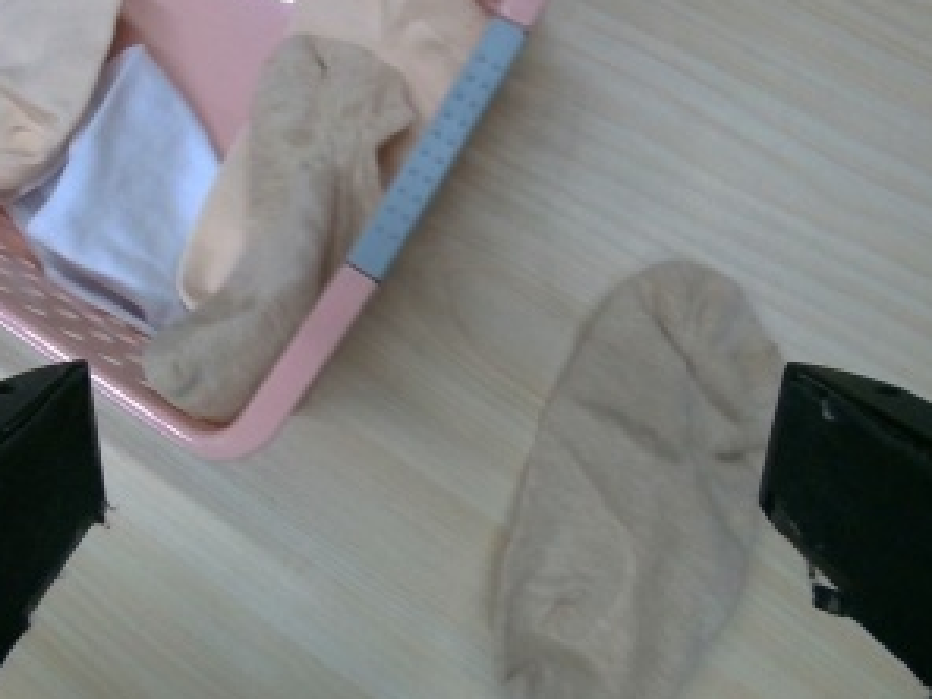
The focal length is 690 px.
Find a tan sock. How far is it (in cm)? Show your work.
Location: (634, 499)
Edges: (528, 465), (755, 530)
Apparent size = √((755 - 528)² + (530 - 465)²) = 236 px
Real size ≈ 8.2 cm
Depth = focal length × real size / apparent size = 690 × 8.2 / 236 = 24.0 cm
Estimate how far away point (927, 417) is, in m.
0.071
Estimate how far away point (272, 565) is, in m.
0.263
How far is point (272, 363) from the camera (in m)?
0.196
